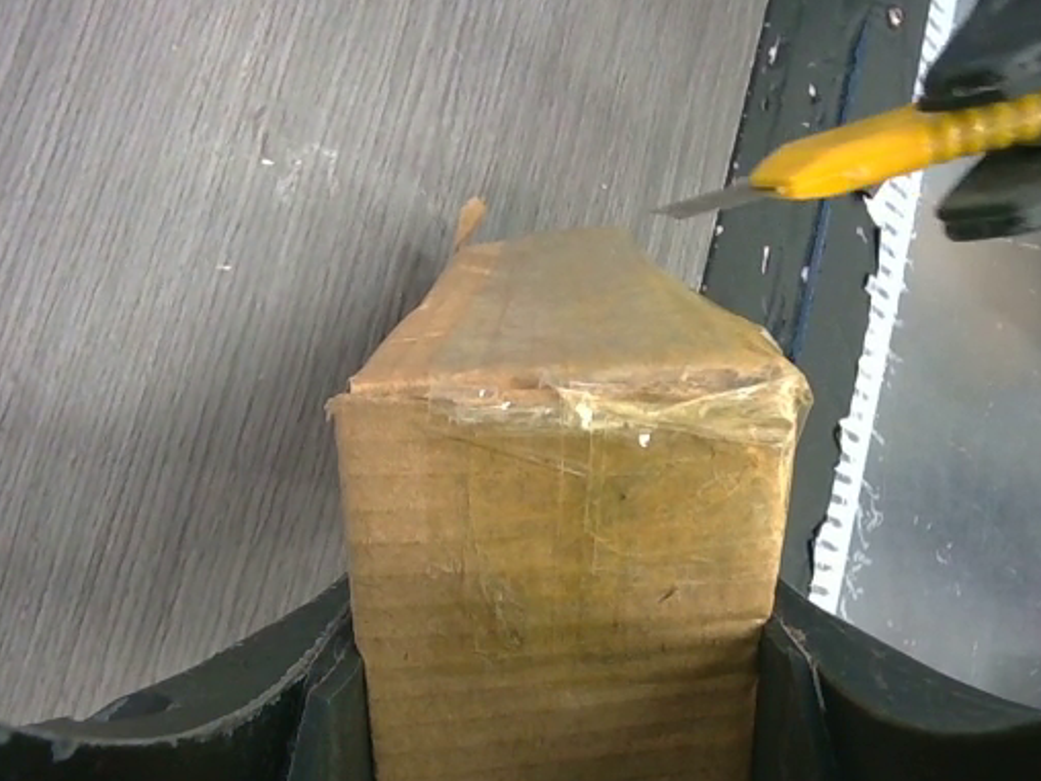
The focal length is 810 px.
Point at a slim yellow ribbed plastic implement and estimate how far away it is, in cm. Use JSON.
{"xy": [845, 158], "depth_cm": 13.2}
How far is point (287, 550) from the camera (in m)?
0.24
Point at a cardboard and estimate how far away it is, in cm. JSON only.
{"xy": [568, 435], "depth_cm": 8.9}
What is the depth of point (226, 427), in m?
0.23
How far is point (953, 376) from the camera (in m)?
0.45
